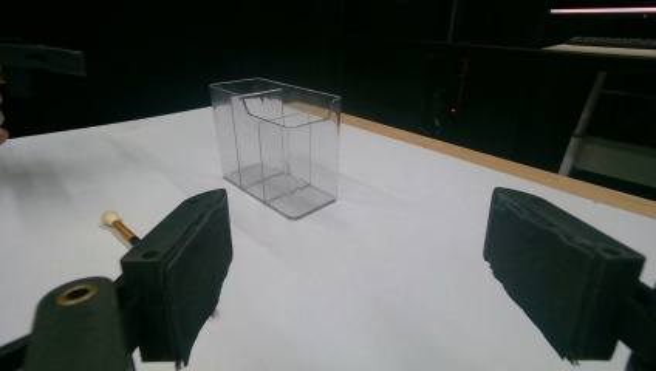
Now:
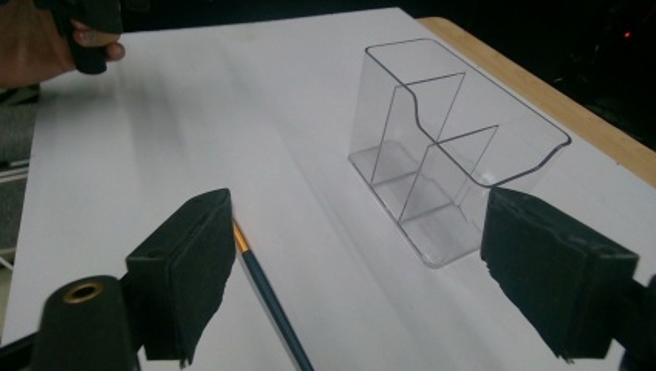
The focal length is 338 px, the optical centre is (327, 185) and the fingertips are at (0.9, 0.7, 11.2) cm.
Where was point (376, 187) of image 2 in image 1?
[247, 188]
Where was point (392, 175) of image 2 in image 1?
[257, 179]
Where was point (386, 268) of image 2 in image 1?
[257, 229]
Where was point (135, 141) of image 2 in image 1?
[18, 202]
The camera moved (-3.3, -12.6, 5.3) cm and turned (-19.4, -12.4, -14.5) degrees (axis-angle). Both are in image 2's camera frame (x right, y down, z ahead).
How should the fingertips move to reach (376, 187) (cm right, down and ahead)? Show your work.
In image 1: (247, 188)
Lens distortion: small
Corrected for the turn = (247, 188) rotated by (19.4, 12.4, 14.5) degrees = (336, 60)
Disparity in y = 60 - 187 = -127 px
Pixels from centre = 60 - 185 = -125 px
Depth = (focal length × move down - pixels from centre × move ahead) / disparity = (338 × (-12.6) - (-125) × 5.3) / (-127) = (-4258.8 - (-662.5)) / (-127) = -3596.3 / (-127) = 28.3 cm
Right of the camera = (x - centre x) × depth / focal length = (376 - 327) × 28.3 / 338 = 4.1 cm
Down from the camera = (y - centre y) × depth / focal length = (187 - 185) × 28.3 / 338 = 0.2 cm
From the fingertips = (right, down, depth) - fingertips = (4.1, 0.2, 28.3) - (0.9, 0.7, 11.2) = (3.2, -0.5, 17.1) cm
Between the fingers? no
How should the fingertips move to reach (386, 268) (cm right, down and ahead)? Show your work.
In image 1: (257, 229)
Lens distortion: small
Corrected for the turn = (257, 229) rotated by (19.4, 12.4, 14.5) degrees = (336, 105)
Disparity in y = 105 - 268 = -163 px
Pixels from centre = 105 - 185 = -80 px
Depth = (focal length × move down - pixels from centre × move ahead) / disparity = (338 × (-12.6) - (-80) × 5.3) / (-163) = (-4258.8 - (-424)) / (-163) = -3834.8 / (-163) = 23.5 cm
Right of the camera = (x - centre x) × depth / focal length = (386 - 327) × 23.5 / 338 = 4.1 cm
Down from the camera = (y - centre y) × depth / focal length = (268 - 185) × 23.5 / 338 = 5.8 cm
From the fingertips = (right, down, depth) - fingertips = (4.1, 5.8, 23.5) - (0.9, 0.7, 11.2) = (3.2, 5.1, 12.3) cm
Between the fingers? no
